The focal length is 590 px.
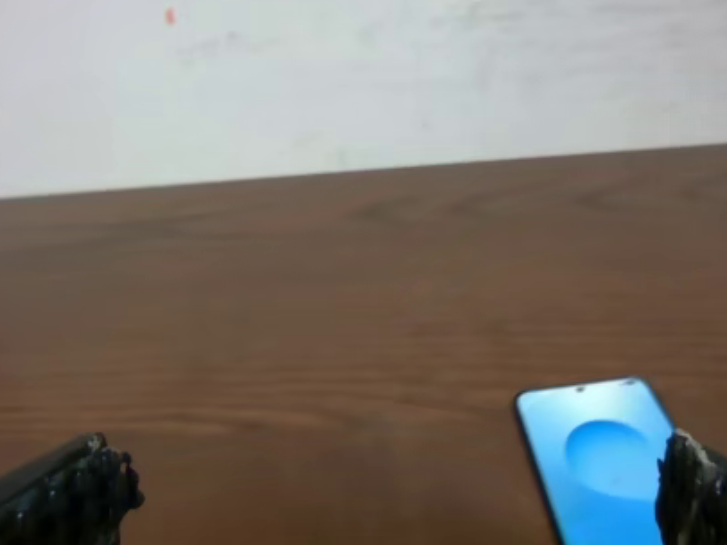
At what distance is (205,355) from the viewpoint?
38.3 cm

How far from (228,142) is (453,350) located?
35.4 cm

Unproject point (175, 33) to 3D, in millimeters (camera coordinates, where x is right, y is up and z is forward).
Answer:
(-173, 221, 545)

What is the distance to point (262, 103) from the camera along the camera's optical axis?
576mm

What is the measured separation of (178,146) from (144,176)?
53mm

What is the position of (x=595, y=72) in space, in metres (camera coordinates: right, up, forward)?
(0.224, 0.194, 0.549)

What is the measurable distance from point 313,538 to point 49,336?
0.863 ft

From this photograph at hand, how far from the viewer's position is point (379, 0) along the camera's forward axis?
1.714 ft

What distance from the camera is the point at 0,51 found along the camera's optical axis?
559 mm

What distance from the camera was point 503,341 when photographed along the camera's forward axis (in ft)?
1.188

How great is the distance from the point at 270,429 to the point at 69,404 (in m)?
0.131

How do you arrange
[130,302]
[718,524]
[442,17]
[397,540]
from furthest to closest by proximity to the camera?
[442,17] → [130,302] → [397,540] → [718,524]

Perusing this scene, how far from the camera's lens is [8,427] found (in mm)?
348

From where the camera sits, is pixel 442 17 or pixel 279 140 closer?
pixel 442 17

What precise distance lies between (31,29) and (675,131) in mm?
631

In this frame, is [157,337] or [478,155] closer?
[157,337]

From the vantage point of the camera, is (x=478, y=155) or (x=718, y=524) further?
(x=478, y=155)

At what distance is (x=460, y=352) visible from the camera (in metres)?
0.359

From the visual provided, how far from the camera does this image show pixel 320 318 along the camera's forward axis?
1.329 ft

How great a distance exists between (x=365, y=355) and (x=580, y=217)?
23.9 cm

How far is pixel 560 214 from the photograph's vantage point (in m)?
0.490

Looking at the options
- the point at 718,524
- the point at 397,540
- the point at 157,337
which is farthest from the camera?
the point at 157,337

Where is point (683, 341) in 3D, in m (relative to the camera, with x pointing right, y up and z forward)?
(0.195, -0.042, 0.344)
